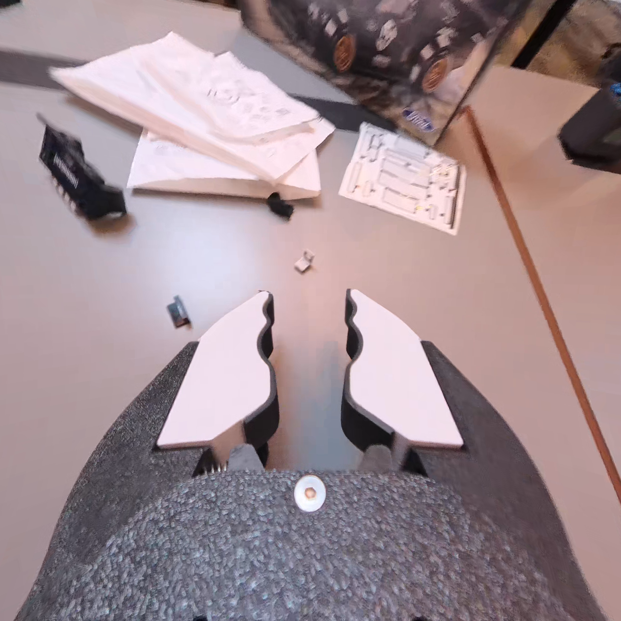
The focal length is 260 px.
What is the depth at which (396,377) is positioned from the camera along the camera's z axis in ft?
0.259

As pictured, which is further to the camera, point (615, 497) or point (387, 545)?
point (615, 497)

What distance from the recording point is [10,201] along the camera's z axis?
0.172 m

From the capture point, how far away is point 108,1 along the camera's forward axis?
0.276m

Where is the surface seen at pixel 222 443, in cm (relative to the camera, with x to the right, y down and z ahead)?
(-2.1, 3.2, 6.3)

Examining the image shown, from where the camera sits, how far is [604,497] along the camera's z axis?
158 mm

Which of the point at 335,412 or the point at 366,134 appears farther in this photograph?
the point at 366,134

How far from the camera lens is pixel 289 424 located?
0.484ft

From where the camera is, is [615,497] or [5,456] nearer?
[5,456]

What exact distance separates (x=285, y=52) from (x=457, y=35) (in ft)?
0.610

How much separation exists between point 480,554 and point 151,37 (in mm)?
431

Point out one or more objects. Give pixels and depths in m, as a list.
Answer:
- sticker sheet (403,181): 0.236 m
- black lettered plate (74,174): 0.162 m

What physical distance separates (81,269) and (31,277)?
0.026 metres

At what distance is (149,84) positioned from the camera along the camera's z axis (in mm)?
221

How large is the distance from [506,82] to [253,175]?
40.2 cm

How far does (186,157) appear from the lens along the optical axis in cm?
19.4

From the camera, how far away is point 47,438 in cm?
12.8

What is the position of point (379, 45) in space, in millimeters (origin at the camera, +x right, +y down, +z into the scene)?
(61, -232, 228)
